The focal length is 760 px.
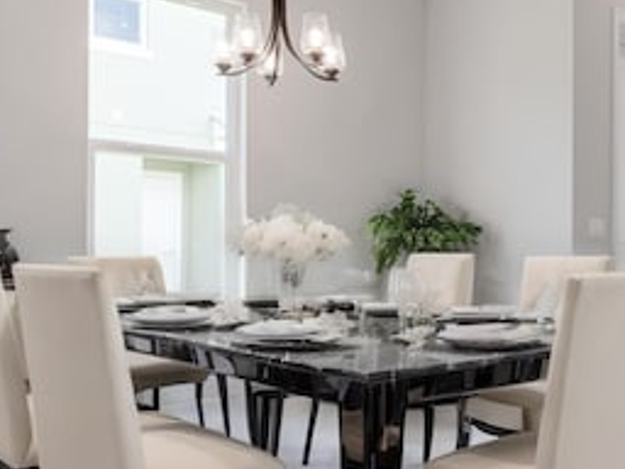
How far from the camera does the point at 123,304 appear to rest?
2629 millimetres

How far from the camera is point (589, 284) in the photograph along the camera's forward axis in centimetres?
141

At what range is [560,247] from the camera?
163 inches

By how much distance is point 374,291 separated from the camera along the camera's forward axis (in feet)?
16.0

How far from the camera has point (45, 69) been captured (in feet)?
12.3

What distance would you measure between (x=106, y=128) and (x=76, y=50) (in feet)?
1.31

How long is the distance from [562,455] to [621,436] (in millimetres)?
220

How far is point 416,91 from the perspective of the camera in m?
5.05

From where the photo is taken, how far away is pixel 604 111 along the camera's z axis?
4277mm

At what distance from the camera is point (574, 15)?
4.13 metres

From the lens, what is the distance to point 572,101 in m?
4.12

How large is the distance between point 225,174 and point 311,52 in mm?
1471

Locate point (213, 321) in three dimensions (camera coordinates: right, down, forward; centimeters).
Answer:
(-27, 25, 222)

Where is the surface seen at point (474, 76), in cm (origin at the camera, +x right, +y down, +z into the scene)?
(104, -100, 474)

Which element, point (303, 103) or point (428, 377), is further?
point (303, 103)

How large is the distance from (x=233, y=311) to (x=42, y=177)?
1.68 meters

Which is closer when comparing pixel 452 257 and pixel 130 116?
pixel 452 257

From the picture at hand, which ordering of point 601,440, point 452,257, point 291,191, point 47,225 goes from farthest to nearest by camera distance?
point 291,191 → point 47,225 → point 452,257 → point 601,440

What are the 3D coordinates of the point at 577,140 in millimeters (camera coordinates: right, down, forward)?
(1501, -529, 4128)

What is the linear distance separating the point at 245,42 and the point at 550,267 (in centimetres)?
149

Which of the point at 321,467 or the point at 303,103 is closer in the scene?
the point at 321,467

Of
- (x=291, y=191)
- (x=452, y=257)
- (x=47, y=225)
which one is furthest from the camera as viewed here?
(x=291, y=191)

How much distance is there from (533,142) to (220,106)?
5.93ft
